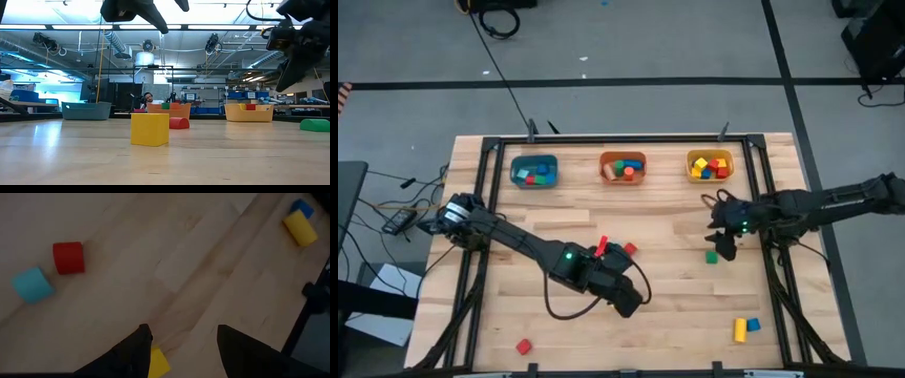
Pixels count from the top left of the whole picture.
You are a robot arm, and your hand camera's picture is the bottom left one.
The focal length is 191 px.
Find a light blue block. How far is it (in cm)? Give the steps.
Pixel: (32, 286)
Edge pixels: (23, 271), (41, 299)
Span in the image = sqrt((41 - 23)^2 + (299 - 271)^2) = 33 px
Actual span ≈ 3.6 cm
Depth = focal length * actual span / span in the image = 191 * 3.6 / 33 = 20.8 cm
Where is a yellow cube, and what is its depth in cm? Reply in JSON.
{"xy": [158, 364], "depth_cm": 22.4}
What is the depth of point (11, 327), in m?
0.211
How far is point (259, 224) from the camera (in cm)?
33.8
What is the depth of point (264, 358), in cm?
6.6
